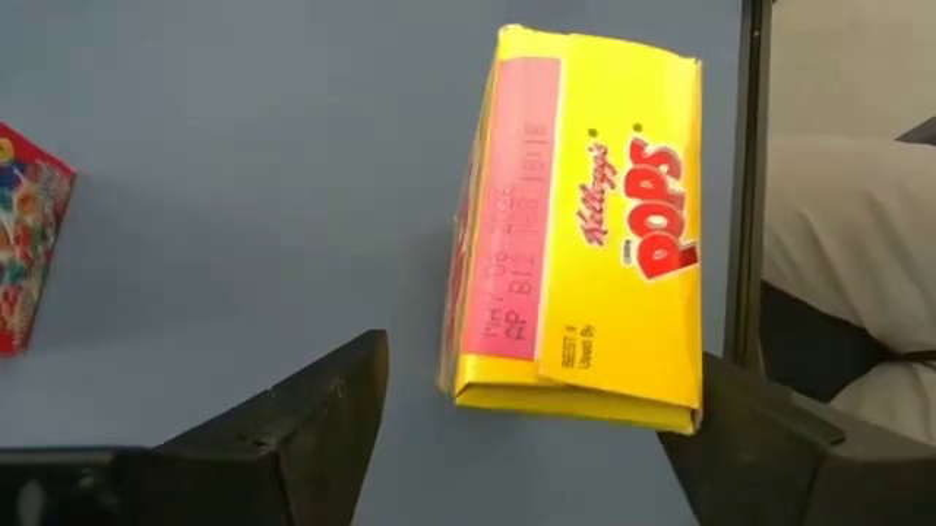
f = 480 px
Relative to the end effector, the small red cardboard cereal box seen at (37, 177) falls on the left.
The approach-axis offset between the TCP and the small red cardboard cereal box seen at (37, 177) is 7.2 cm.
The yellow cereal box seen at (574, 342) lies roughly 3.7 cm from the fingertips.
